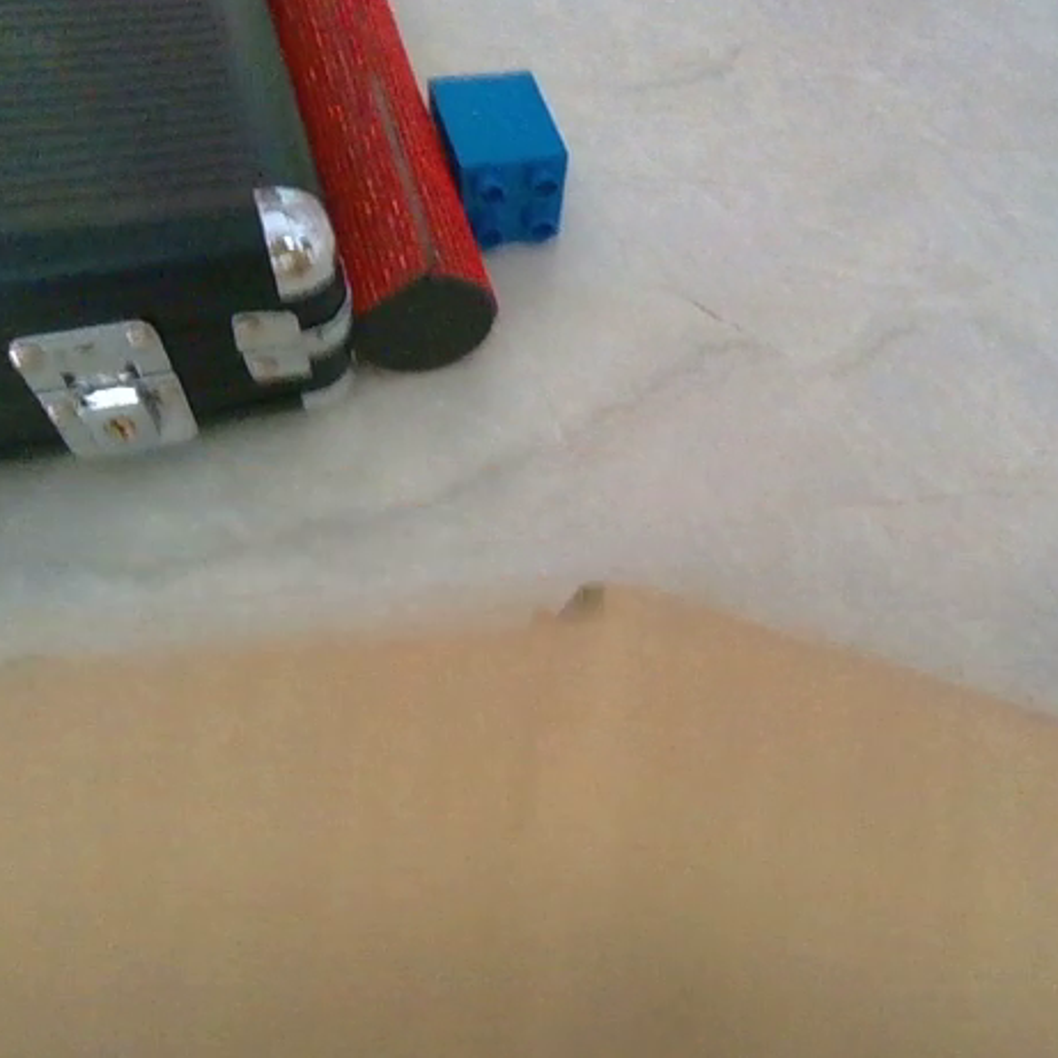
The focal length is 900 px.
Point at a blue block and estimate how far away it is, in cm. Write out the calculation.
Pixel: (496, 127)
Edges: (480, 76), (535, 242)
Span in the image = √((535 - 480)² + (242 - 76)²) = 175 px
True span ≈ 5.0 cm
Distance from the camera = focal length · true span / span in the image = 900 · 5.0 / 175 = 25.7 cm
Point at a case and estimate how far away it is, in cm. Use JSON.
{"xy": [129, 283], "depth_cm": 17.5}
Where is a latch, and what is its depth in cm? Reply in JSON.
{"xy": [104, 382], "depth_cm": 18.7}
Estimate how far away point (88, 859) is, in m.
0.177
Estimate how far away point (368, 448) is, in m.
0.233
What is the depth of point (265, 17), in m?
0.217
